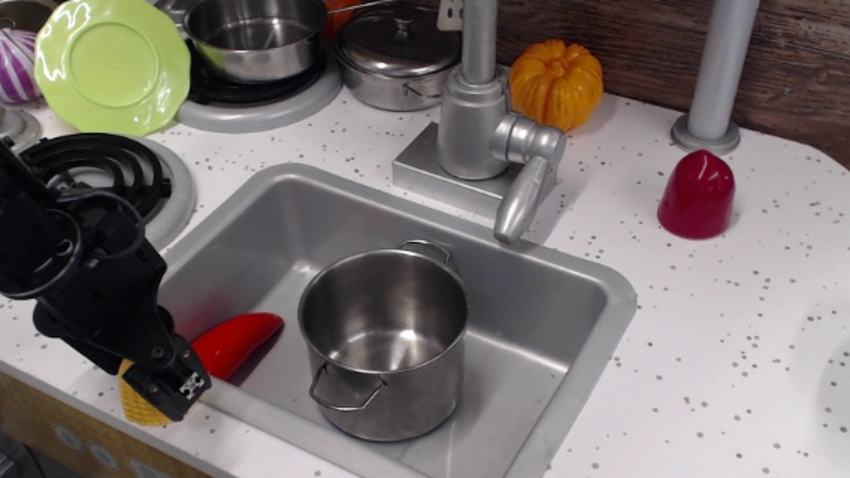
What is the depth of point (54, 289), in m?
0.346
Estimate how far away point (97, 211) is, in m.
0.358
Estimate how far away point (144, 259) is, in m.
0.386
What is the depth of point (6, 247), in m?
0.332
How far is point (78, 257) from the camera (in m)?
0.350
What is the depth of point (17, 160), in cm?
31.6
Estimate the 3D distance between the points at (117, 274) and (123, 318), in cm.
2.0
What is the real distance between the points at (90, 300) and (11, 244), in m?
0.045
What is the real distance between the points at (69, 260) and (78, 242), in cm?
0.9
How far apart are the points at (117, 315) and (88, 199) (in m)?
0.052
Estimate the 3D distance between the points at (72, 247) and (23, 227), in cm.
2.1
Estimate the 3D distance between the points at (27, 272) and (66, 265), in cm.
1.5
